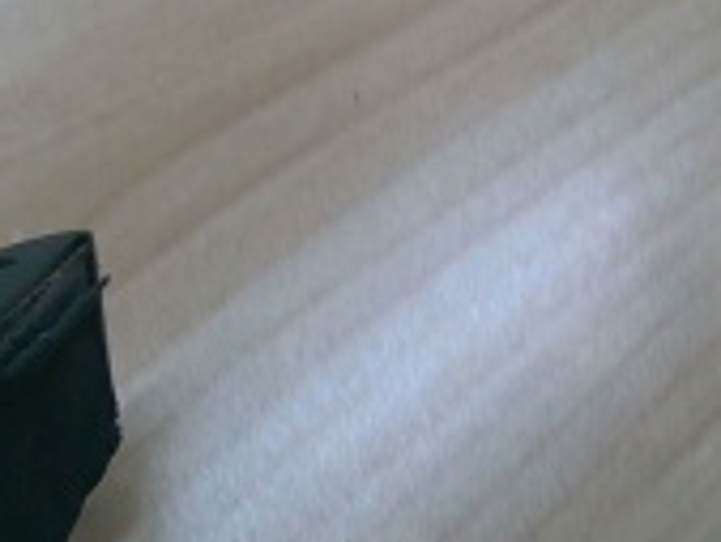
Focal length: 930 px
Operator: Guess how far the spot at pixel (718, 492) is from the lens.
Robot: 11.4 centimetres
Operator: How far is the spot at pixel (415, 339) from where the picture was taken?
Robot: 12.2 centimetres
Operator: Distance of the spot at pixel (283, 266) from the lens?
Robot: 12.7 centimetres
